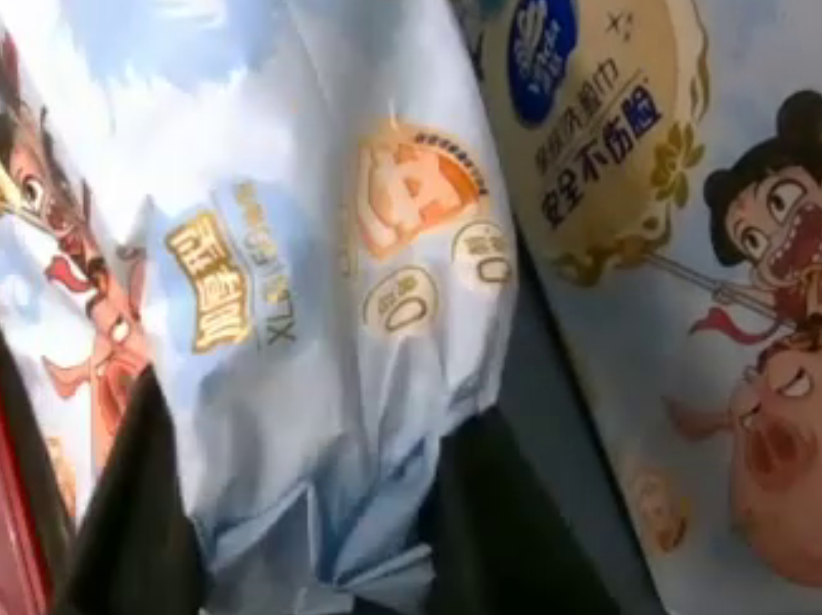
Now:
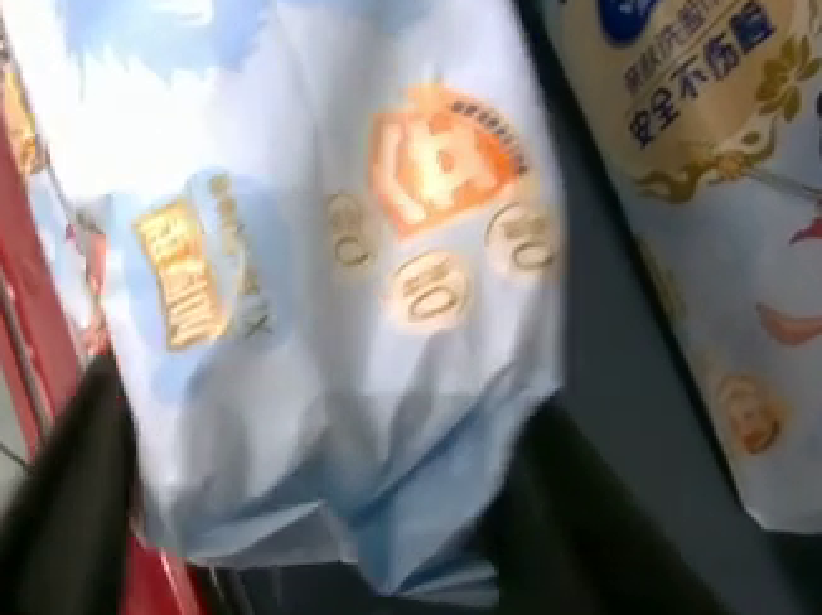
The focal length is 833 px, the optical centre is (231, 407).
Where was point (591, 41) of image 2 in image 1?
[505, 119]
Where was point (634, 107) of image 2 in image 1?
[544, 187]
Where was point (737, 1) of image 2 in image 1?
[627, 86]
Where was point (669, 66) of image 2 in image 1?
[572, 148]
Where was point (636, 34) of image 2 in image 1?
[544, 114]
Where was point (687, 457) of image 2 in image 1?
[604, 551]
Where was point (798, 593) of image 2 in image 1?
out of view
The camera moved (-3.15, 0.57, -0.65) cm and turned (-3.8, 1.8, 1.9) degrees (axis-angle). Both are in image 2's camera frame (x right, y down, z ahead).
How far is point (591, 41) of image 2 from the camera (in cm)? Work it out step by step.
Same point in image 1: (505, 119)
Lens distortion: small
Without the rotation = (505, 119) rotated by (3.8, -1.8, -1.9) degrees = (472, 50)
Shift in x = 472 - 591 = -119 px
Pixels from centre = 472 - 231 = 241 px
Depth = (focal length · move right - pixels from centre · move ahead) / shift = (833 · (-3.15) - 241 · (-0.65)) / (-119) = (-2623.95 - (-156.65)) / (-119) = -2467.3 / (-119) = 20.7 cm
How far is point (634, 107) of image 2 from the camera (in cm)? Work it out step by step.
Same point in image 1: (544, 187)
Lens distortion: small
Without the rotation = (544, 187) rotated by (3.8, -1.8, -1.9) degrees = (512, 120)
Shift in x = 512 - 634 = -122 px
Pixels from centre = 512 - 231 = 281 px
Depth = (focal length · move right - pixels from centre · move ahead) / shift = (833 · (-3.15) - 281 · (-0.65)) / (-122) = (-2623.95 - (-182.65)) / (-122) = -2441.3 / (-122) = 20.0 cm
